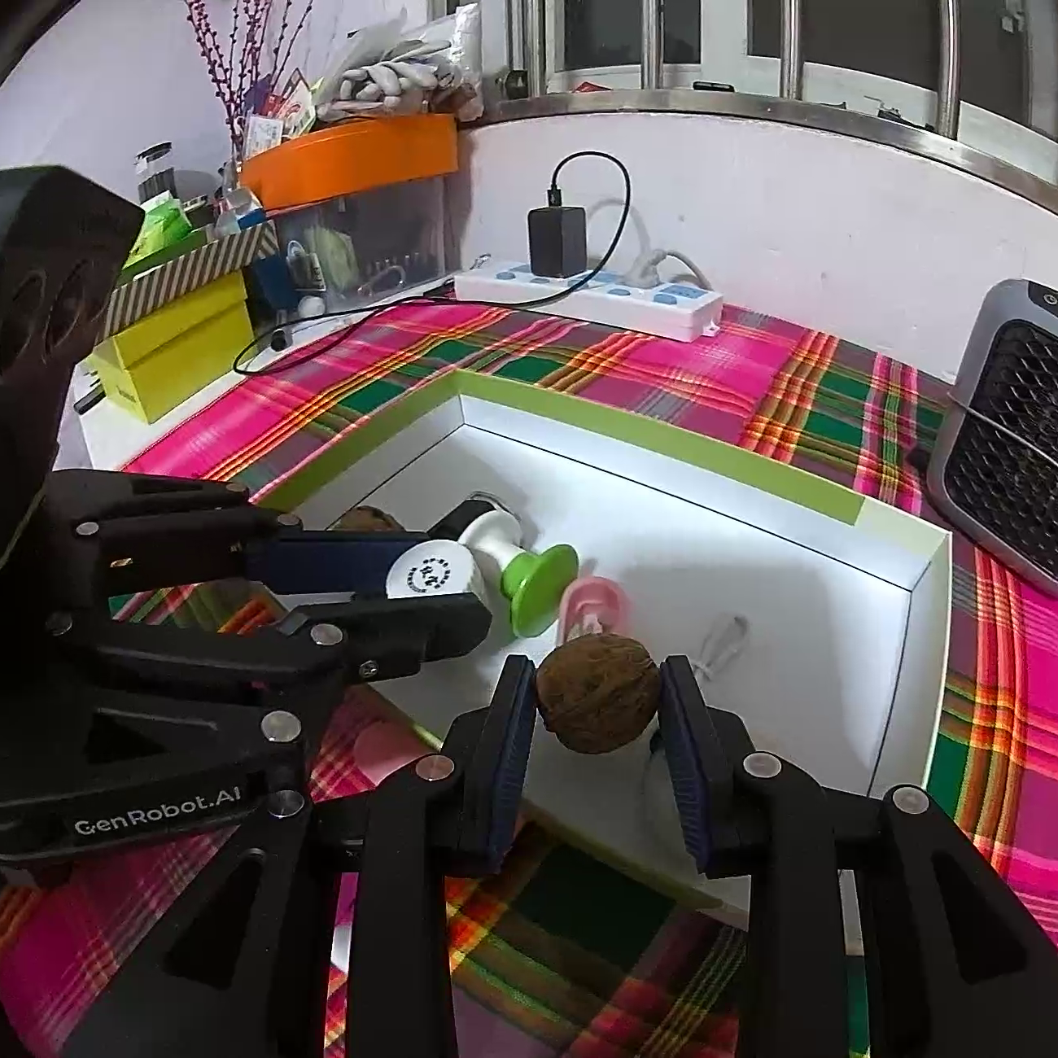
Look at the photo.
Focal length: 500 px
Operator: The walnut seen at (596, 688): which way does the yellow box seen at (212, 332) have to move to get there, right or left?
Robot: Right
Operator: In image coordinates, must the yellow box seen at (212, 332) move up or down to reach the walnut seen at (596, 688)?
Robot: Down
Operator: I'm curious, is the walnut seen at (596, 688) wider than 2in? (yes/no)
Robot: No
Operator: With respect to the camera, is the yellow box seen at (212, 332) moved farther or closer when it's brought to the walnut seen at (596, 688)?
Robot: Closer
